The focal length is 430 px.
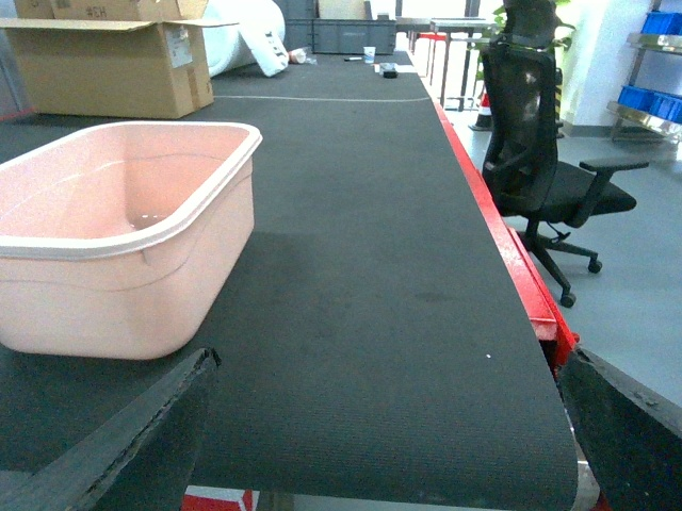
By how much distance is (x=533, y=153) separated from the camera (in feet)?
5.18

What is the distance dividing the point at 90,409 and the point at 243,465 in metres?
0.14

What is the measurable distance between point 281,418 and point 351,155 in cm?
69.7

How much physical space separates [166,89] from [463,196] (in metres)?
0.89

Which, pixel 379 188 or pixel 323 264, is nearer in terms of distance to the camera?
pixel 323 264

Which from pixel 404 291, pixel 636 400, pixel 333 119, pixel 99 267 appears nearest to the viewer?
pixel 636 400

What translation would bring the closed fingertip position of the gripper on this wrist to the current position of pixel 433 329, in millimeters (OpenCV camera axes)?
(81, 44, 340)

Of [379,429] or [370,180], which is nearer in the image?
[379,429]

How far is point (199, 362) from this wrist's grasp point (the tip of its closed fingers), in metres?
0.04

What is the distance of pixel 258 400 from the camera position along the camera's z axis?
14.45 inches

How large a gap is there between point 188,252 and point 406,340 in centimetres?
22.2

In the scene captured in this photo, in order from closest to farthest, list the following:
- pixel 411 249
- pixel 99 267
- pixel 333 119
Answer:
pixel 99 267 → pixel 411 249 → pixel 333 119

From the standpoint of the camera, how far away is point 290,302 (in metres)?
0.48

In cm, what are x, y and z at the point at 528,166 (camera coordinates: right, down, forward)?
(70.1, -38.1, 163.8)

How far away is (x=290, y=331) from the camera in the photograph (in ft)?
1.43

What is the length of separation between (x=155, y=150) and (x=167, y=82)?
0.72 metres

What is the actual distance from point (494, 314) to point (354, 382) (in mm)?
182

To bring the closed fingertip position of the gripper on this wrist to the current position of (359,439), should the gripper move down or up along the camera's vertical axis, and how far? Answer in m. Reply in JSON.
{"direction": "down", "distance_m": 0.117}

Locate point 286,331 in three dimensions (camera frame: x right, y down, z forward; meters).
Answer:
(-0.062, 0.068, 0.437)

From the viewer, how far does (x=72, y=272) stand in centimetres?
31.6

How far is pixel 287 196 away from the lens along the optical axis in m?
0.75

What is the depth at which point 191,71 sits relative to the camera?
126.2cm

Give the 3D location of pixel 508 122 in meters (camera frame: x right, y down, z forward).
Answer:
(0.646, -0.567, 1.689)

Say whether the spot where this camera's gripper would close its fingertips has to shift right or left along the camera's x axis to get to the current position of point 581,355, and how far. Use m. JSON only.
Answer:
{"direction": "right", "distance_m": 0.041}

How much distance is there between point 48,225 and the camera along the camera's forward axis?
1.560 feet

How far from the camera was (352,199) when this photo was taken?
738 millimetres

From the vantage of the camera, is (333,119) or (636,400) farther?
(333,119)
